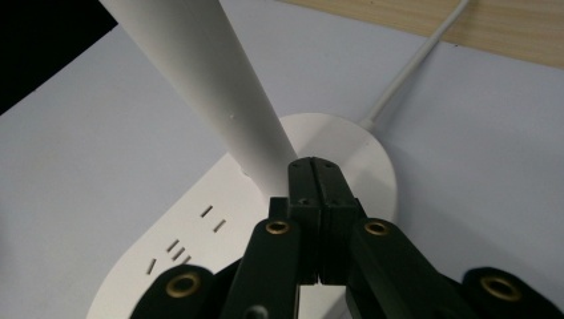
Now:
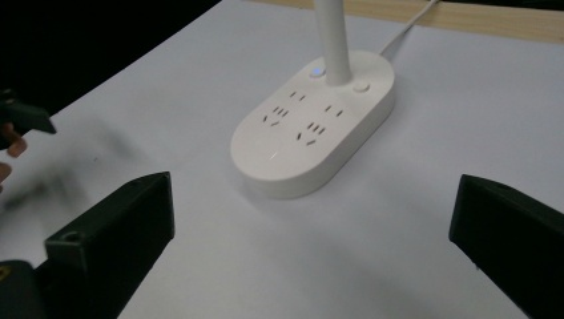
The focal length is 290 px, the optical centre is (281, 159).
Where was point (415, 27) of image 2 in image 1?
[442, 46]
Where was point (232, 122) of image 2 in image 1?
[134, 221]
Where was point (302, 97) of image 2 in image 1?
[220, 224]
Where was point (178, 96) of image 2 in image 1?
[82, 150]
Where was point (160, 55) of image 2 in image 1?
[80, 70]
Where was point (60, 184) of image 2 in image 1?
out of view
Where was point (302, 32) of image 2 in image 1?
[262, 44]
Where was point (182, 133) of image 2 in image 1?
[69, 228]
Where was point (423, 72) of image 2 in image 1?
[455, 155]
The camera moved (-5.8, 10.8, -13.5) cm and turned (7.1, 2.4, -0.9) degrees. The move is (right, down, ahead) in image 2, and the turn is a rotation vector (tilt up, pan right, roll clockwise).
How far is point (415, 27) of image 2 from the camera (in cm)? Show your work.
Match in image 1: (442, 46)
Lens distortion: small
Without the rotation = (442, 46) rotated by (-7.1, -2.4, 0.9) degrees = (422, 90)
Parallax in y = 90 - 27 = 63 px
Pixels from centre = 90 - 159 = -69 px
Depth = (focal length * move down - pixels from centre * move ahead) / parallax = (290 * 10.8 - (-69) * (-13.5)) / 63 = (3132 - 931.5) / 63 = 2200.5 / 63 = 34.9 cm
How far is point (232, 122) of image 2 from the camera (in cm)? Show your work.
Match in image 1: (134, 221)
Lens distortion: small
Without the rotation = (134, 221) rotated by (-7.1, -2.4, 0.9) degrees = (111, 259)
Parallax in y = 259 - 122 = 137 px
Pixels from centre = 259 - 159 = 100 px
Depth = (focal length * move down - pixels from centre * move ahead) / parallax = (290 * 10.8 - 100 * (-13.5)) / 137 = (3132 - (-1350)) / 137 = 4482 / 137 = 32.7 cm
